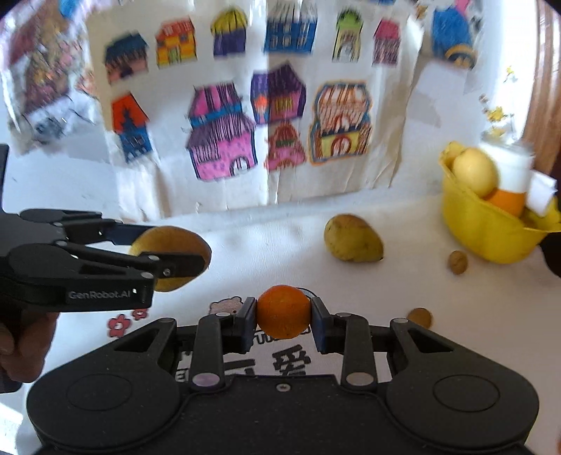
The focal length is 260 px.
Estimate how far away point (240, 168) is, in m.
0.294
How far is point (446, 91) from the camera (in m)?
0.278
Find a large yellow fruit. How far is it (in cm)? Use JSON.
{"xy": [474, 169], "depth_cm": 22.4}
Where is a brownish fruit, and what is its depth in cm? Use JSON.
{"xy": [458, 258], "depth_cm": 27.0}
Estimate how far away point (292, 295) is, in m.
0.132
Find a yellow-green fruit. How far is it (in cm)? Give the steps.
Pixel: (349, 237)
Edge pixels: (324, 238), (380, 238)
Span in the image = 380 − 324 = 56 px
Real span ≈ 6.4 cm
Distance = focal length × real span / span in the image = 260 × 6.4 / 56 = 29.7 cm
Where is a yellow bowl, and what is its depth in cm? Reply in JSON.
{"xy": [501, 237], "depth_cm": 23.2}
